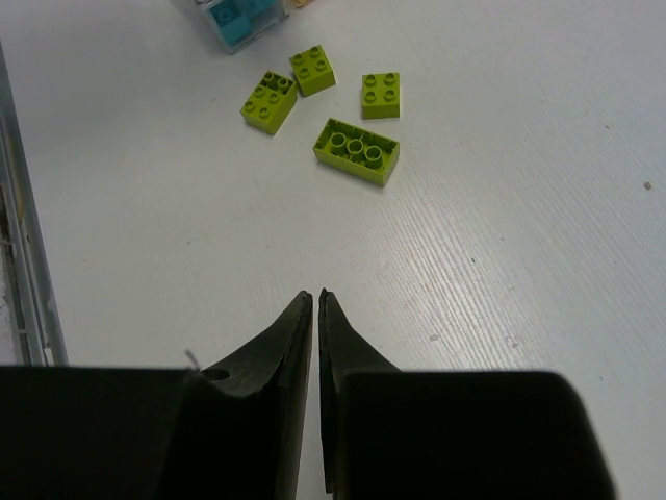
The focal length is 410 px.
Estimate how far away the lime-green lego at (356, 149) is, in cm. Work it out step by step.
True size: about 3.6 cm
Opposite edges: (348, 172), (364, 131)
Size in pixels = sqrt((364 - 348)^2 + (172 - 131)^2) = 44 px
Distance = focal length * true size / size in pixels = 410 * 3.6 / 44 = 33.5 cm
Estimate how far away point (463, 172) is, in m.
0.330
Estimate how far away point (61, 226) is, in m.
0.383
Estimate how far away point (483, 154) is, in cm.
33.2
